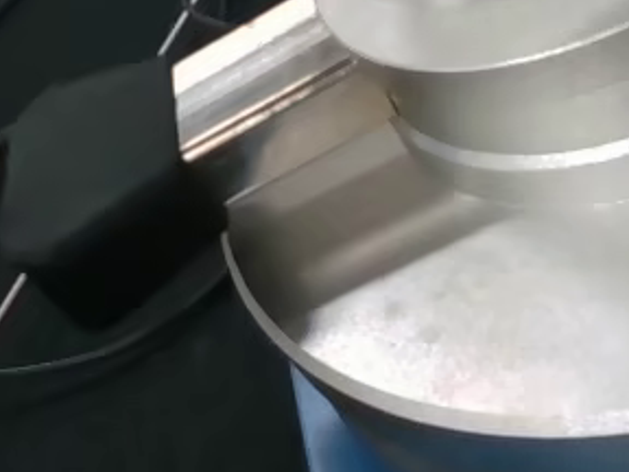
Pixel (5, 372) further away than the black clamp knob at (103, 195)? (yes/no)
yes

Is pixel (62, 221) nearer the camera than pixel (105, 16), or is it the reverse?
pixel (62, 221)

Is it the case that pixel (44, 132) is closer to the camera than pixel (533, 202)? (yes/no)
no

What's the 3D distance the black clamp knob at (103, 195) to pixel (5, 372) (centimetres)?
19.0 cm

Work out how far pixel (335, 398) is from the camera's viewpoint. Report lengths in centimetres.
18.8 cm

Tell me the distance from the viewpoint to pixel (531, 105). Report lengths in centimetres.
16.7 cm

